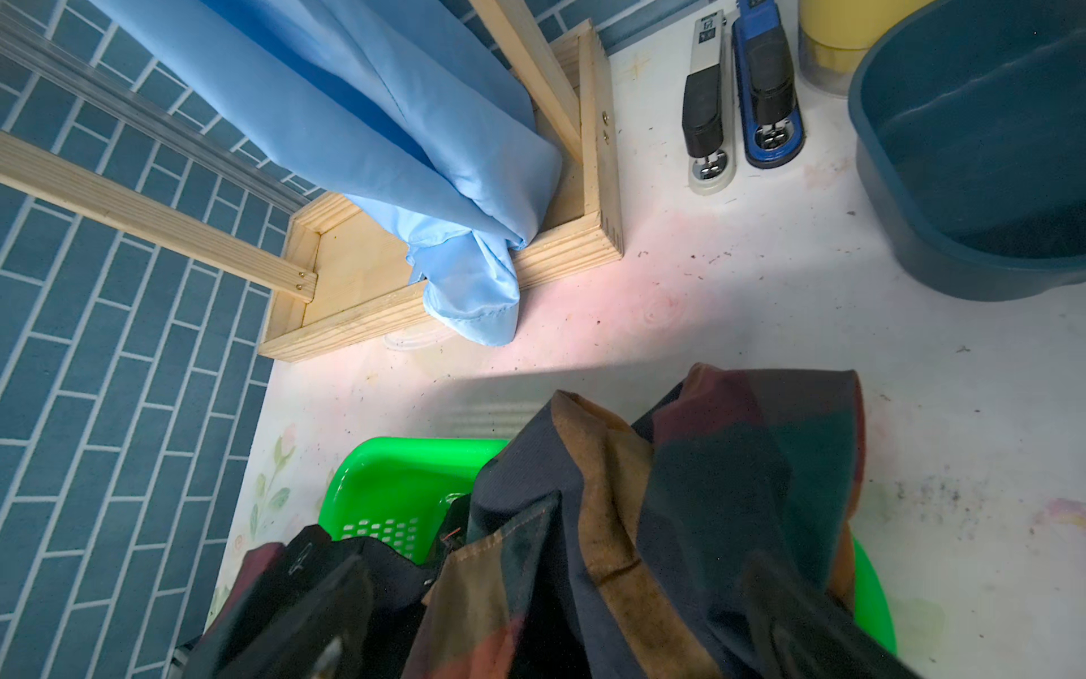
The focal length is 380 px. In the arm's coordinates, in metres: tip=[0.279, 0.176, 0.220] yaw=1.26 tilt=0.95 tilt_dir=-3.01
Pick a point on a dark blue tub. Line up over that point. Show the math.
Dark blue tub: pixel (967, 93)
Spot straight below the gripper: (633, 551)
Error right in the picture ≈ 0.197 m
Error up in the picture ≈ 0.254 m
Picture right, in the arm's axes = (cos(yaw), sin(yaw)) = (cos(1.26), sin(1.26)) = (0.306, 0.952)
Picture up, in the arm's axes = (-sin(yaw), cos(yaw)) = (-0.952, 0.306)
Move = error right × picture right + error up × picture up = 0.197 × (0.306, 0.952) + 0.254 × (-0.952, 0.306) = (-0.182, 0.265) m
New position = tip + move = (0.279, 0.176) + (-0.182, 0.265) = (0.097, 0.441) m
Distance to move = √((-0.182)² + 0.265²) = 0.321 m
Lined up before moving (within 0.02 m)? 0.321 ≥ 0.02, so no
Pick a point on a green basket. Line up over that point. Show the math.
Green basket: pixel (397, 482)
Spot straight below the gripper: (633, 551)
Error right in the picture ≈ -0.250 m
Error up in the picture ≈ 0.034 m
Picture right, in the arm's axes = (cos(yaw), sin(yaw)) = (cos(1.26), sin(1.26)) = (0.306, 0.952)
Picture up, in the arm's axes = (-sin(yaw), cos(yaw)) = (-0.952, 0.306)
Move = error right × picture right + error up × picture up = -0.250 × (0.306, 0.952) + 0.034 × (-0.952, 0.306) = (-0.109, -0.228) m
New position = tip + move = (0.279, 0.176) + (-0.109, -0.228) = (0.170, -0.052) m
Distance to move = √((-0.109)² + (-0.228)²) = 0.253 m
Lined up before moving (within 0.02 m)? 0.253 ≥ 0.02, so no
